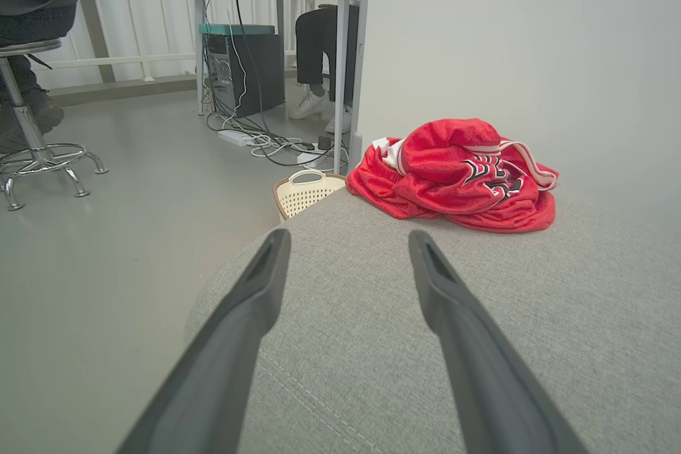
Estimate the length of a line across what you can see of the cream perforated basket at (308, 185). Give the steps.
Real size ≈ 19.9 cm
Edges: (276, 204), (330, 173)
Size in the image = sqrt((330 - 276)^2 + (204 - 173)^2) = 62 px
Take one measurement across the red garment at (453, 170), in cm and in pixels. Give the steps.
Real size ≈ 25.0 cm
Edges: (363, 158), (554, 184)
Size in the image = sqrt((554 - 363)^2 + (184 - 158)^2) = 193 px
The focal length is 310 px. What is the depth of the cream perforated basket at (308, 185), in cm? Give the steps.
Depth = focal length * real size / size in the image = 310 * 19.9 / 62 = 99.5 cm
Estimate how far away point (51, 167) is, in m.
1.111
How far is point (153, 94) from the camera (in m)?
2.490
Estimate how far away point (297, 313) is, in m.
0.259
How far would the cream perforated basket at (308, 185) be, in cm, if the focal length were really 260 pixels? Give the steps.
Depth = focal length * real size / size in the image = 260 * 19.9 / 62 = 83.5 cm
